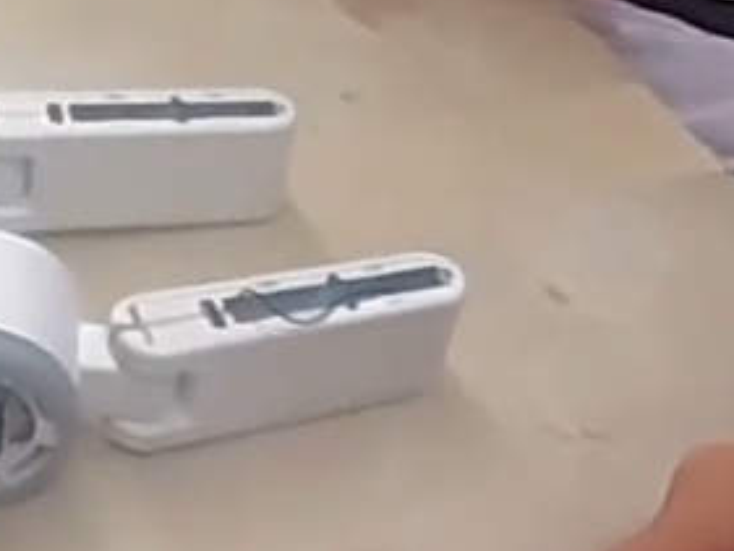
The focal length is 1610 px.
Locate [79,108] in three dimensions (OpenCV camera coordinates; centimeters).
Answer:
(-8.7, -5.1, 48.7)

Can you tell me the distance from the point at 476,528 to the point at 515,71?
22.4 centimetres

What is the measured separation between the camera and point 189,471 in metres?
0.435

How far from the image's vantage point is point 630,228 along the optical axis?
532 millimetres

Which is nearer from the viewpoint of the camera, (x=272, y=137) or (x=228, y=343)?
(x=228, y=343)

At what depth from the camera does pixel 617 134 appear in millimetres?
573

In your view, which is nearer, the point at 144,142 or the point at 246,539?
the point at 246,539

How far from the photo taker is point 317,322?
431 mm

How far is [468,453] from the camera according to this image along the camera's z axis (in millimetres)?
452

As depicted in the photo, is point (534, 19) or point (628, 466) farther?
point (534, 19)

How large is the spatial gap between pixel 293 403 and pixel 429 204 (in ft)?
0.357

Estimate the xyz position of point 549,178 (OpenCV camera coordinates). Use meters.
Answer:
(0.060, -0.032, 0.544)

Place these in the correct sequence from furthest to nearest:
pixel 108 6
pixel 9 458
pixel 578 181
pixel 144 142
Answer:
pixel 108 6
pixel 578 181
pixel 144 142
pixel 9 458

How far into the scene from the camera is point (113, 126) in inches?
19.06

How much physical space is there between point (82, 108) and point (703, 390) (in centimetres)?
20.4

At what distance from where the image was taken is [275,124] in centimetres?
50.0

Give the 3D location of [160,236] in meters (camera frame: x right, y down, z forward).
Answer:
(-0.066, -0.013, 0.514)

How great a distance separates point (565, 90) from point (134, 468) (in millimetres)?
245

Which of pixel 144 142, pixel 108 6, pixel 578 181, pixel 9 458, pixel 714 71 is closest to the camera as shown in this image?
pixel 9 458

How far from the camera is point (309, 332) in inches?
16.93

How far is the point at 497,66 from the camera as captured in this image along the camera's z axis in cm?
60.2

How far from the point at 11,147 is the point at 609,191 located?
0.199 m

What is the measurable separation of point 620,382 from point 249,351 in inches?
4.77
